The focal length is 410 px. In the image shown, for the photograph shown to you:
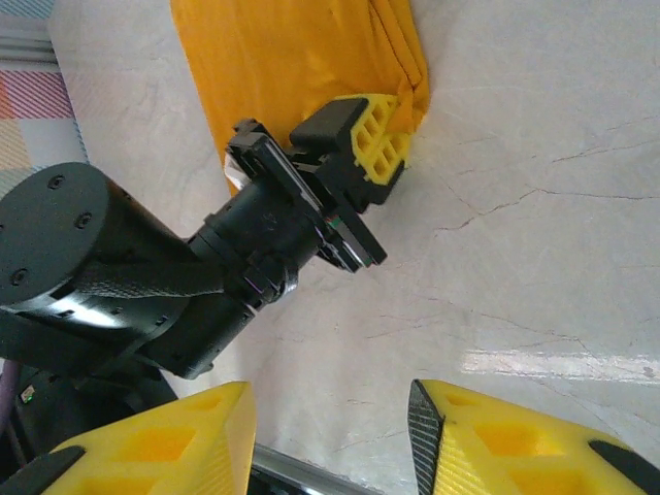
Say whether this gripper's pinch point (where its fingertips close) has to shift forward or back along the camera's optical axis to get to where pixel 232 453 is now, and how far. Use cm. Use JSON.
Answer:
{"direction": "back", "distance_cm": 1.9}

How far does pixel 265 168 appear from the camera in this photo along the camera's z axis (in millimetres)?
202

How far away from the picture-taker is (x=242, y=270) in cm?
20.1

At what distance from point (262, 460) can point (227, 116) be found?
0.421 m

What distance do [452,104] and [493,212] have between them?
0.068 metres

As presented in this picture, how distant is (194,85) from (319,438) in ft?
1.285

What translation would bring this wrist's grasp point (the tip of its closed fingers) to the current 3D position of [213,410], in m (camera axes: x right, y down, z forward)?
(-0.022, -0.005, -0.018)

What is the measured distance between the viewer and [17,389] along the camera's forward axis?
0.625 ft

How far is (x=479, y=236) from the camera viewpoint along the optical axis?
24.6 cm

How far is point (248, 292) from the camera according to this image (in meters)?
0.204

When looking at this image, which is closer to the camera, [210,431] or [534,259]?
[210,431]

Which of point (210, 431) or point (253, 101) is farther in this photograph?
point (253, 101)

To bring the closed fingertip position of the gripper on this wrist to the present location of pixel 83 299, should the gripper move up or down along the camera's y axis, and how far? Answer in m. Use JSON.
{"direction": "up", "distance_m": 0.019}

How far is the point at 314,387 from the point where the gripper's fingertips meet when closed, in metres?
0.328

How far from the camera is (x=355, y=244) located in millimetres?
223

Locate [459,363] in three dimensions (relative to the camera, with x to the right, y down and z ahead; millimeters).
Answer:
(93, 79, 278)

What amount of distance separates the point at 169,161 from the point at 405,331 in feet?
1.181

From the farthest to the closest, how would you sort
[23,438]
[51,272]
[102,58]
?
[102,58]
[23,438]
[51,272]

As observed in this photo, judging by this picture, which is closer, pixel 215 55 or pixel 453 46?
pixel 453 46

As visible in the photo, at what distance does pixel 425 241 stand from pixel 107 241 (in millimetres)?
198

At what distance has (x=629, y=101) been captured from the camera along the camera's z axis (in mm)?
181

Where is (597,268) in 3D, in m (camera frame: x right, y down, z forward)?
(0.140, 0.010, 0.206)

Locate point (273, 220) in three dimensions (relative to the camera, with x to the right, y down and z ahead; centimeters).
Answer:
(-2.6, -1.5, 20.6)

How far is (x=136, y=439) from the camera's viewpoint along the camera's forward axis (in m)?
0.068

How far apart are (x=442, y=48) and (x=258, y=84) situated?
6.31 inches

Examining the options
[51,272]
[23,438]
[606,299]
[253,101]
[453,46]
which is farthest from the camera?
[253,101]

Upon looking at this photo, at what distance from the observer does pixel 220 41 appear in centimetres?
34.7
